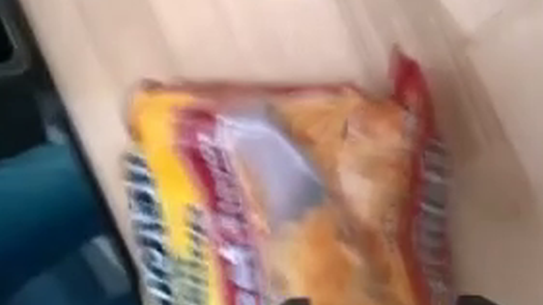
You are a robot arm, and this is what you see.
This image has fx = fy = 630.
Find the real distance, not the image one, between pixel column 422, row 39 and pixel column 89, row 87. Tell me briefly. The estimated distance from pixel column 89, row 87 to pixel column 422, row 39 is 16.2 cm.
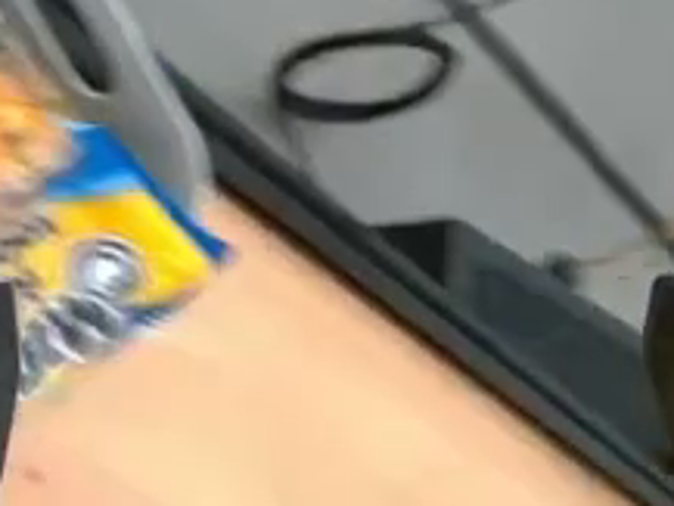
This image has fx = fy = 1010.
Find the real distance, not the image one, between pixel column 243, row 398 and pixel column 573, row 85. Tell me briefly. The estimated distance from pixel column 573, row 85 to pixel column 243, row 398 is 215.8 cm.
